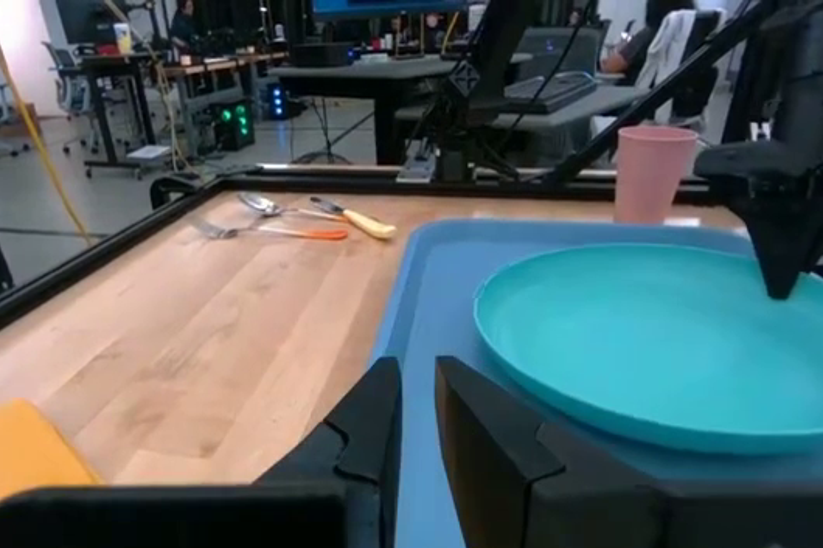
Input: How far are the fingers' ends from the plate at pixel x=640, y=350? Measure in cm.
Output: 33.5 centimetres.
